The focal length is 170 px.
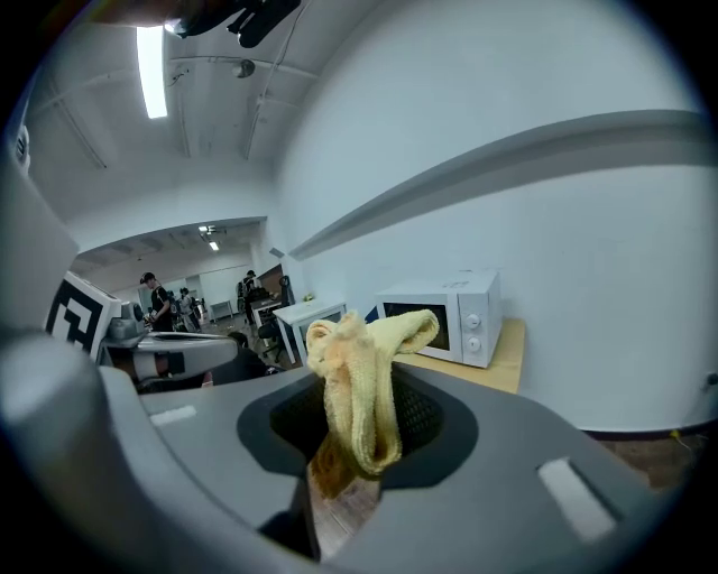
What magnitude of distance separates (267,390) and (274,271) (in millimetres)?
4047

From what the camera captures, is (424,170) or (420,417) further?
(424,170)

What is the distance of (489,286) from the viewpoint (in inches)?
17.07

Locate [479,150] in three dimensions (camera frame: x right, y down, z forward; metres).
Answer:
(0.504, -0.545, 0.505)

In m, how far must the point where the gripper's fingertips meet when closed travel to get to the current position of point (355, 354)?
0.027

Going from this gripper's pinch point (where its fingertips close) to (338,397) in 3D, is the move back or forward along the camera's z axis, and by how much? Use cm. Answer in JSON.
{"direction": "back", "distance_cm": 2.6}

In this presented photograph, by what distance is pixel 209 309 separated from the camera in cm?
482.9

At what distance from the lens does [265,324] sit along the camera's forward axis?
245.3 cm

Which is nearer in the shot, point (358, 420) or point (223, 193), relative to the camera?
point (358, 420)

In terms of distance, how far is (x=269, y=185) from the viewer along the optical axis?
7.905 feet

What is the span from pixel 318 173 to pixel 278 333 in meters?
2.164

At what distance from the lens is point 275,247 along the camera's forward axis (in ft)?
8.015

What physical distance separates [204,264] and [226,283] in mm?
1036

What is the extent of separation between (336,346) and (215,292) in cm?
703.1

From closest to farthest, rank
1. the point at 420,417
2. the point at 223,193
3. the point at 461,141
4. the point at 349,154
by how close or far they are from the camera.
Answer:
the point at 420,417
the point at 461,141
the point at 349,154
the point at 223,193

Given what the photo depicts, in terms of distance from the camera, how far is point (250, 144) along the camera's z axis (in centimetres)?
186.2

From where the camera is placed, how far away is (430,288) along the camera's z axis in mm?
583

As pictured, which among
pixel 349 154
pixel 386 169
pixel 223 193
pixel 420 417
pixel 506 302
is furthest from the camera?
pixel 223 193

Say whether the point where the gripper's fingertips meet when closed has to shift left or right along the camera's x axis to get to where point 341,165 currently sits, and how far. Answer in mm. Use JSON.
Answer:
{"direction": "left", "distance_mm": 115}

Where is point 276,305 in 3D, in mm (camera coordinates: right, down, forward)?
(-1472, 425, 2877)

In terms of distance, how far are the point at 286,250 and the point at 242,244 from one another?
443.6cm

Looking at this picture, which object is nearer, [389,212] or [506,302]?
[506,302]

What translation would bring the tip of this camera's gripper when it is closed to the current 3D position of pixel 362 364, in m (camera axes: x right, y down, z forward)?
(0.010, -0.010, -0.023)

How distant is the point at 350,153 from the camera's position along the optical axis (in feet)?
3.343

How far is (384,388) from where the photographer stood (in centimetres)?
8.4

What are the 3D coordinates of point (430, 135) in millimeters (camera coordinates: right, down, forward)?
(336, -684, 604)

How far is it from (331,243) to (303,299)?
3.182 ft
